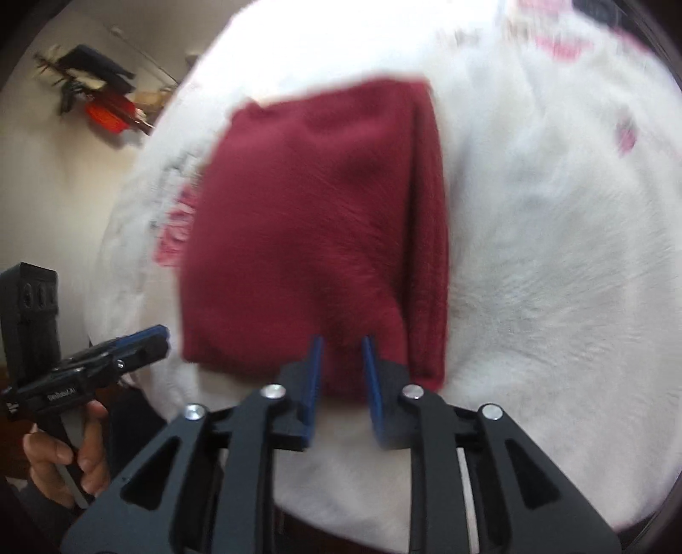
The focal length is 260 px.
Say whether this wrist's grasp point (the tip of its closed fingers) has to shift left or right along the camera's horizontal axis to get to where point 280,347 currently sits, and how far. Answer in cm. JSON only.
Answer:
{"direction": "left", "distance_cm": 4.5}

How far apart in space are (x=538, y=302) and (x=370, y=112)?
0.195 meters

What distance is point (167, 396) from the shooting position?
25.7 centimetres

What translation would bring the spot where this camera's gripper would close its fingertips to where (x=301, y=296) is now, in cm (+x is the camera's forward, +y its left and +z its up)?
(4.4, 2.9, 2.5)

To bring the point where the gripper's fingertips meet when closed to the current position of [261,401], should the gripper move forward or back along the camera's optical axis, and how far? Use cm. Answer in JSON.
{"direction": "back", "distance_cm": 5.2}

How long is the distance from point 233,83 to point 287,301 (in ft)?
1.873

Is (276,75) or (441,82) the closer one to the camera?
(441,82)

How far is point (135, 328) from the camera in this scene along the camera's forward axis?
1.008 feet

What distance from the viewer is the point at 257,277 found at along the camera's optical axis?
0.597 feet

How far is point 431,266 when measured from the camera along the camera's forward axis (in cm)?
16.2

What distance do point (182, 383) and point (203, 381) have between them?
0.143ft

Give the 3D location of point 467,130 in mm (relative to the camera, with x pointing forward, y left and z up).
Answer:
(185, -110, 132)

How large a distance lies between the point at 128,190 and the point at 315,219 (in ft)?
2.353

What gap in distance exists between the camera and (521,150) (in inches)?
6.39

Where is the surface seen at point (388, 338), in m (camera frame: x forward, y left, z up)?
(0.154, -0.028, -0.035)

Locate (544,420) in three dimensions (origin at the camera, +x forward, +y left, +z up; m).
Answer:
(0.118, -0.136, -0.095)

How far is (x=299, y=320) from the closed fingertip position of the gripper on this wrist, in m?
0.054

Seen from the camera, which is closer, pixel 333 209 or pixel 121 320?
pixel 333 209

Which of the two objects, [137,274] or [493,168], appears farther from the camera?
[137,274]

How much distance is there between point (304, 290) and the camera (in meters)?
0.172

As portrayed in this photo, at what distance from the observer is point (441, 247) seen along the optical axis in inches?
6.46

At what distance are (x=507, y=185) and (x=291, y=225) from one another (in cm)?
16.5

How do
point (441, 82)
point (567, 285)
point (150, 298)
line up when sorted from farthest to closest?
point (150, 298)
point (441, 82)
point (567, 285)

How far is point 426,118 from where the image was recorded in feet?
0.594

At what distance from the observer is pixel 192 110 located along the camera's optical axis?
0.478 meters

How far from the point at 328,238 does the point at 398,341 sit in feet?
0.256

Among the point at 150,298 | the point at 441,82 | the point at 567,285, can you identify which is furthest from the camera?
the point at 150,298
